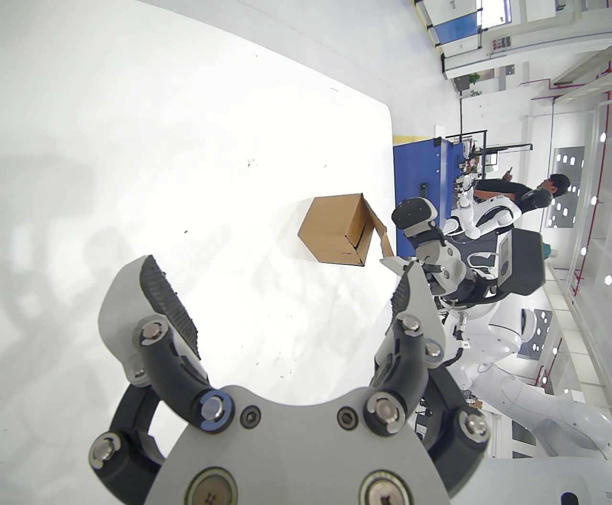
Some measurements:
- Of pixel (172, 469) and pixel (406, 87), which one is farther from the camera?
- Pixel (406, 87).
- Of pixel (274, 295) and pixel (202, 126), which one is farther from the camera?
- Pixel (274, 295).
- Of pixel (291, 55) and pixel (78, 360), which one is farther from the camera?
- Pixel (291, 55).
- Is the separation between pixel (423, 54) and the camera under 100 in?
- No.
